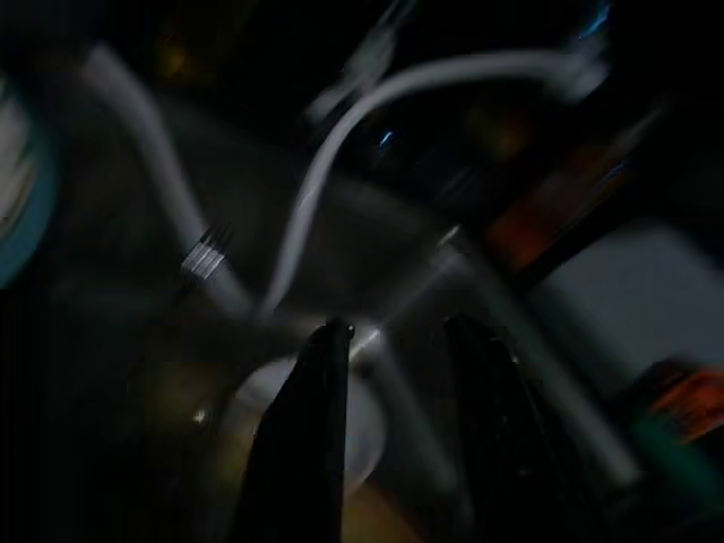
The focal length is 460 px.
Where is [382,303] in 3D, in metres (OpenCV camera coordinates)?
(0.023, 0.047, 0.681)

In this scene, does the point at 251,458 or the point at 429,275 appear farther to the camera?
the point at 429,275

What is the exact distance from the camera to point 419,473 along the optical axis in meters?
0.559

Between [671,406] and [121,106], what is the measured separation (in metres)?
0.637

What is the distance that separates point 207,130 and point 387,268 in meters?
0.327

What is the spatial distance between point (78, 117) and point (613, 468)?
56.8 centimetres

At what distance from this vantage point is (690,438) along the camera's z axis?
0.519 metres

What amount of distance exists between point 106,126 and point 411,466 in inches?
18.66

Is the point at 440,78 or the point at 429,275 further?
the point at 429,275

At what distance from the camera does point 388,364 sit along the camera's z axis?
66.6 centimetres

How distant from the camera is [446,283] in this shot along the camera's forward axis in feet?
2.082

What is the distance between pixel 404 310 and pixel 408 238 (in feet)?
0.364

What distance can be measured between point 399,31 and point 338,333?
41.1 centimetres

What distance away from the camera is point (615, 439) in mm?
493

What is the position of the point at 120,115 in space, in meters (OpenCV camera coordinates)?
(-0.172, -0.109, 0.322)

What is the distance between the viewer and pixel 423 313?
2.133ft

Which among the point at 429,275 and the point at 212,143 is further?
the point at 429,275

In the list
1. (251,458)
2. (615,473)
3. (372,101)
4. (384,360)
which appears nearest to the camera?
(251,458)

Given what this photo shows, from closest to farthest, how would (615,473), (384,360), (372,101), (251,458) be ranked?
1. (251,458)
2. (372,101)
3. (615,473)
4. (384,360)

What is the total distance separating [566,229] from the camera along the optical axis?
70.1 cm

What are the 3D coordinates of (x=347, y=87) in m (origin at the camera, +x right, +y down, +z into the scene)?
(-0.019, -0.183, 0.459)

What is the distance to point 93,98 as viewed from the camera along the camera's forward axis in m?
0.300

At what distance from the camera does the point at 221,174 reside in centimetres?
41.2
